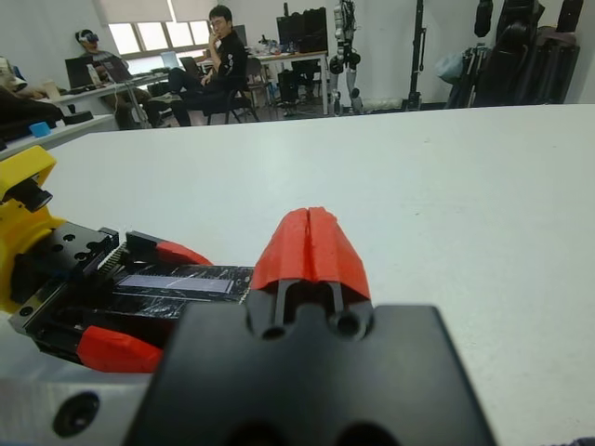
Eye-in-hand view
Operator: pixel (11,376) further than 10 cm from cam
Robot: Yes
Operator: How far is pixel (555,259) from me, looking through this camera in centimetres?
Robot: ~19.9 cm
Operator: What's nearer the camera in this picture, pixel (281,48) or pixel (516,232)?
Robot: Pixel (516,232)
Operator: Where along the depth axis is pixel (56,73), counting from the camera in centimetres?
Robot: ~252.6 cm
